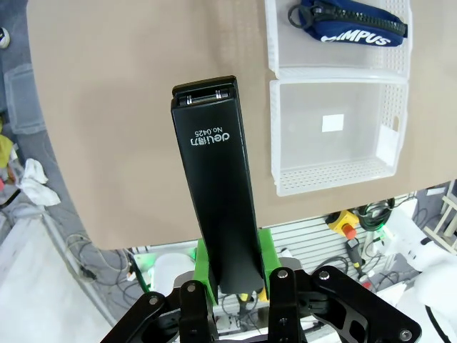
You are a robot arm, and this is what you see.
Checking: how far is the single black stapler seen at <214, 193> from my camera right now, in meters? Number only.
0.112
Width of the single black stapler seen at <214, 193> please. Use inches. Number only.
1.0
